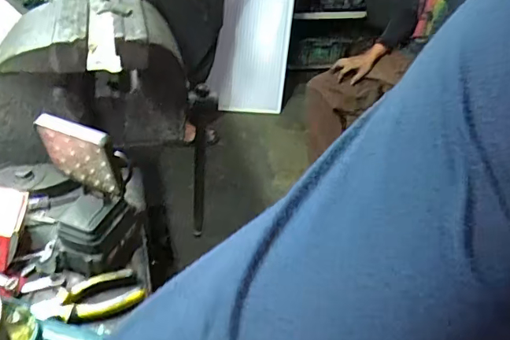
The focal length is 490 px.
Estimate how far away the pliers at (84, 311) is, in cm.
62.1
